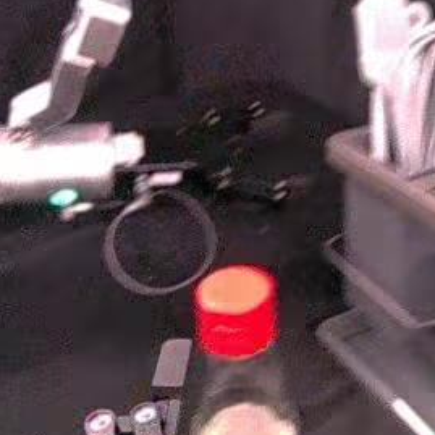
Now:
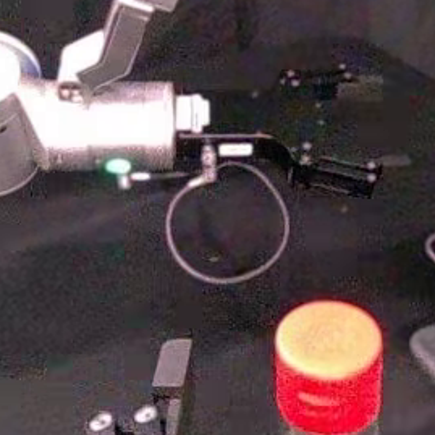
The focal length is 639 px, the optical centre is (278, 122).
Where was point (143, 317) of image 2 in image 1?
[88, 331]
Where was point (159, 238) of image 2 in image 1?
[97, 260]
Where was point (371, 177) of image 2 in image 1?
[280, 194]
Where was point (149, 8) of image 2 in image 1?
[89, 64]
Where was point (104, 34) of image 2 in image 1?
[51, 86]
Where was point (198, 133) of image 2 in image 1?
[133, 165]
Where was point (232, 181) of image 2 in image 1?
[162, 206]
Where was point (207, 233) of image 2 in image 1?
[143, 251]
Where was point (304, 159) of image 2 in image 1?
[224, 183]
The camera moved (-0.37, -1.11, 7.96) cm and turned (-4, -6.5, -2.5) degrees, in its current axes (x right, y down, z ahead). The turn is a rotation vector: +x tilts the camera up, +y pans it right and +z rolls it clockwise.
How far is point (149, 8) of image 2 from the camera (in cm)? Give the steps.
Same point in image 1: (89, 64)
Lens distortion: small
With the camera's turn undone = (89, 64) rotated by (4, 6.5, 2.5) degrees = (168, 14)
Parallax in x = 168 − 149 = 19 px
Pixels from centre = 168 − 278 = -110 px
Depth = (focal length × move right − pixels from centre × move ahead) ÷ parallax = (639 × (-0.37) − (-110) × 7.96) ÷ 19 = (-236.43 − (-875.6)) ÷ 19 = 639.17 ÷ 19 = 33.6 cm
